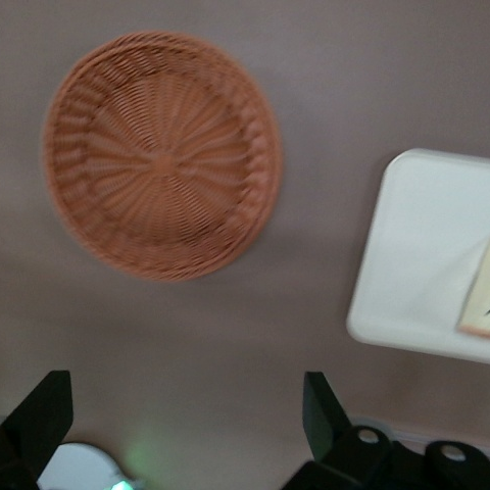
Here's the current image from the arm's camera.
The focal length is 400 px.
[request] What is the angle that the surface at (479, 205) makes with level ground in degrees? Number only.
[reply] 1
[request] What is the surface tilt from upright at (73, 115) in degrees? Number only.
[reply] 33
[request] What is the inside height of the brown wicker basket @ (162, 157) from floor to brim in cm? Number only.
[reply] 5
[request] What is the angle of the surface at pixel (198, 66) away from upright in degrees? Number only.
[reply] 29
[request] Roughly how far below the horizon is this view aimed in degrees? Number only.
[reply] 75
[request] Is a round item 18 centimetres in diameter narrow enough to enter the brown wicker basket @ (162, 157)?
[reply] Yes.
